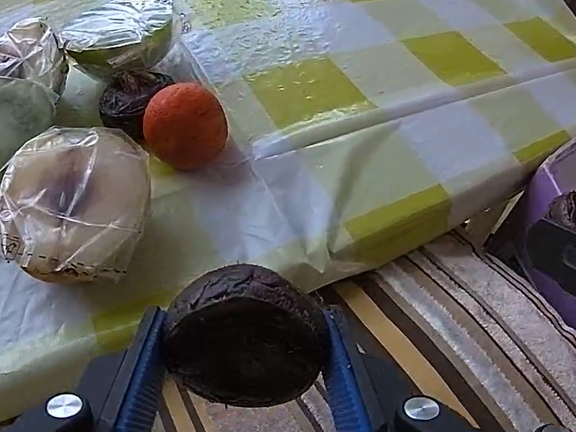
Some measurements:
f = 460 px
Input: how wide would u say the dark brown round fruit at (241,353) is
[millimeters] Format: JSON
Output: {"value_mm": 38}
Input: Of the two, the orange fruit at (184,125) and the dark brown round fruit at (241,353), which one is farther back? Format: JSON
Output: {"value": "orange fruit"}
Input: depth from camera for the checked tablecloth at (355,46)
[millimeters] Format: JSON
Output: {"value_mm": 279}
